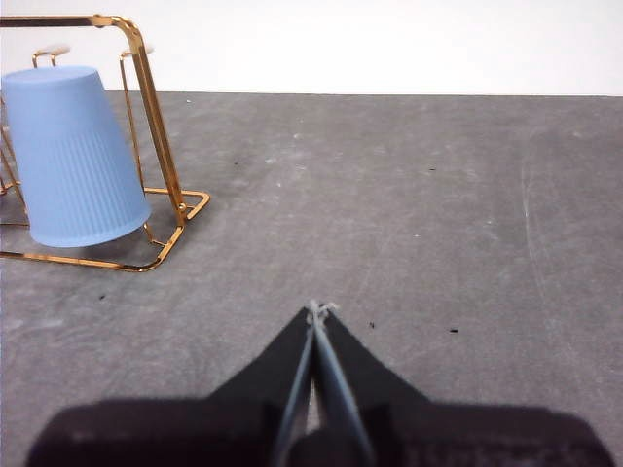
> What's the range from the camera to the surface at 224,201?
~436 mm
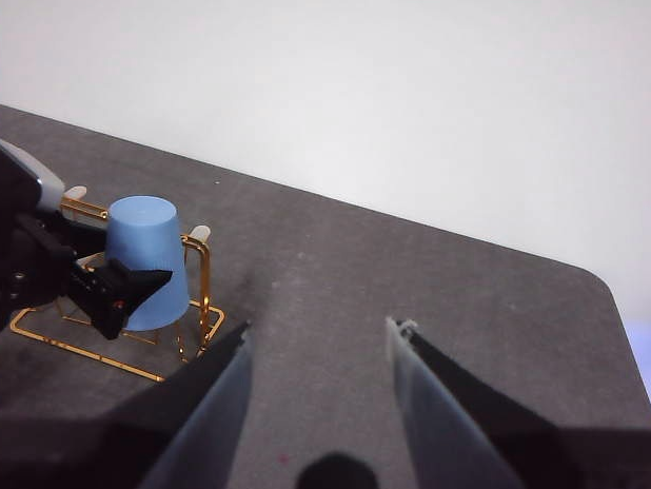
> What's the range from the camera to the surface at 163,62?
~836 mm
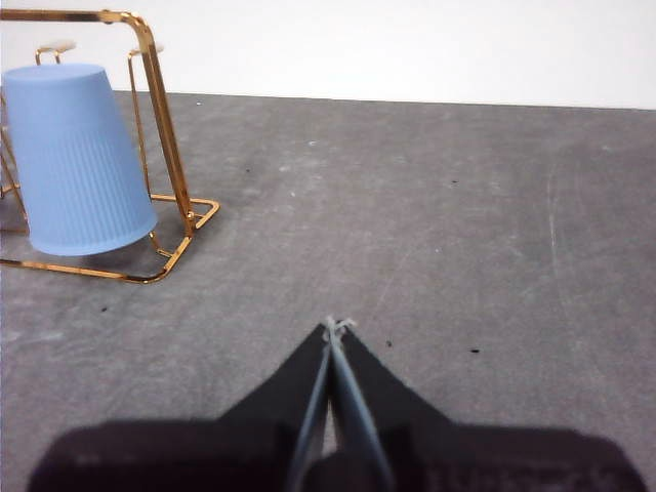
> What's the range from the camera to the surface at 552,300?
~324 mm
